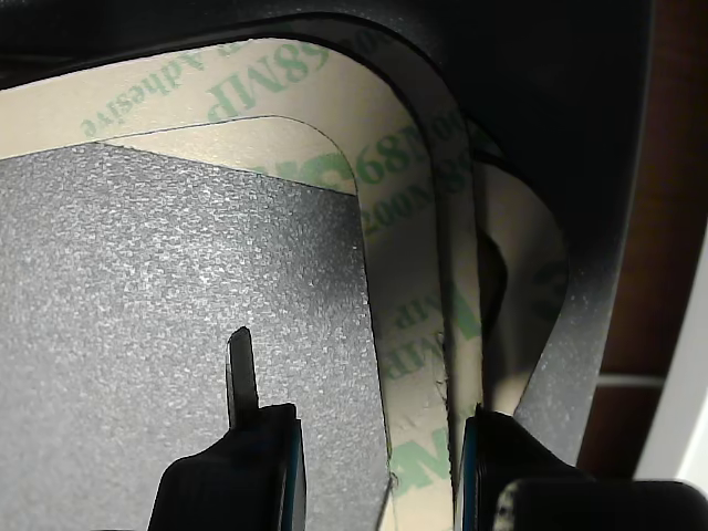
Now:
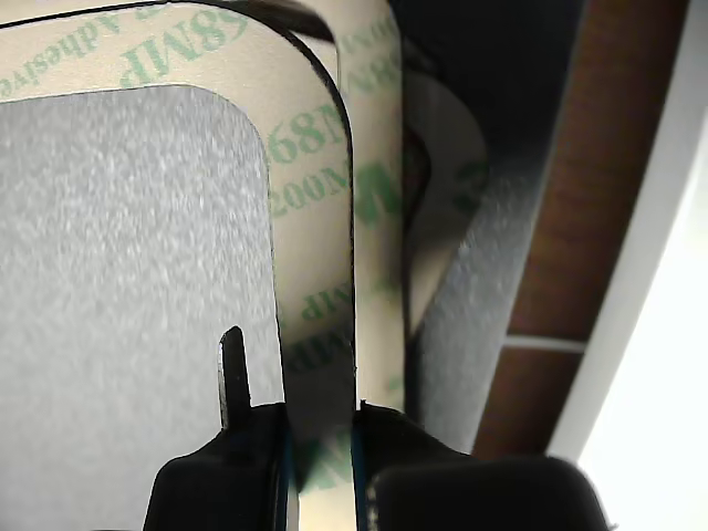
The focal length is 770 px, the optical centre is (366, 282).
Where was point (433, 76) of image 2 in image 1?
[501, 172]
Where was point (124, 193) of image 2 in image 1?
[166, 312]
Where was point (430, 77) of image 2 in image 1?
[498, 174]
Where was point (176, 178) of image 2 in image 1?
[222, 295]
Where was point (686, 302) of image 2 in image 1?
out of view
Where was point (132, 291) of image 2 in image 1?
[187, 411]
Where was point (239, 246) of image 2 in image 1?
[300, 362]
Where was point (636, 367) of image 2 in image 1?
out of view
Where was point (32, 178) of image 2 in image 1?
[63, 299]
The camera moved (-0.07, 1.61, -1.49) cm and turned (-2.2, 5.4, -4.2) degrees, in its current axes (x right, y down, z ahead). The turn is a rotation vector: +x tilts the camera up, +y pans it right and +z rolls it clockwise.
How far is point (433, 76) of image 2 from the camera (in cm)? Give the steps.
In image 1: (501, 172)
Lens distortion: too large to triangulate
Estimated depth ≈ 12.9 cm
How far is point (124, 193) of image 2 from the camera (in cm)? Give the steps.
In image 1: (166, 312)
Lens distortion: too large to triangulate
Estimated depth ≈ 15.5 cm
